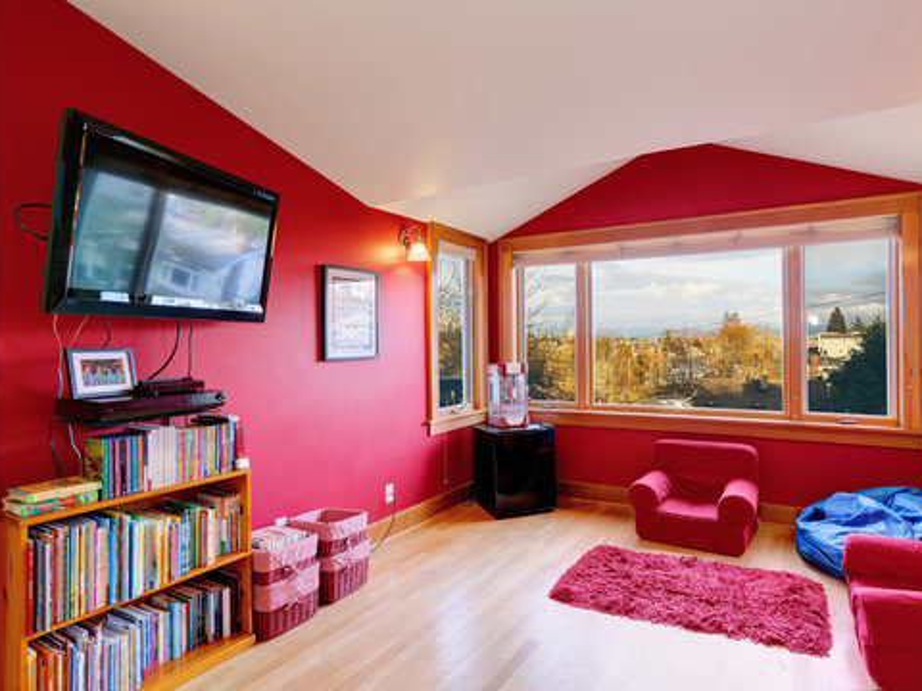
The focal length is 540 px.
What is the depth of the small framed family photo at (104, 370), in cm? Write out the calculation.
Endpoints: (67, 373), (135, 373)
Actual size ≈ 27.6 cm
Size in pixels = 135 - 67 = 68 px
Depth = focal length × actual size / size in pixels = 540 × 27.6 / 68 = 219.2 cm
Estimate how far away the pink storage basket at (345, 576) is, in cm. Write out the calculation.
Endpoints: (368, 539), (320, 603)
Actual size ≈ 43.9 cm
Size in pixels = √((368 - 320)² + (603 - 539)²) = 80 px
Depth = focal length × actual size / size in pixels = 540 × 43.9 / 80 = 296.3 cm
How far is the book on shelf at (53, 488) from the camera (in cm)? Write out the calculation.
Endpoints: (6, 497), (99, 481)
Actual size ≈ 33.4 cm
Size in pixels = √((99 - 6)² + (497 - 481)²) = 94 px
Depth = focal length × actual size / size in pixels = 540 × 33.4 / 94 = 191.9 cm
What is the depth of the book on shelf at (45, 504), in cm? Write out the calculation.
Endpoints: (3, 507), (98, 500)
Actual size ≈ 33.0 cm
Size in pixels = √((98 - 3)² + (507 - 500)²) = 95 px
Depth = focal length × actual size / size in pixels = 540 × 33.0 / 95 = 187.6 cm
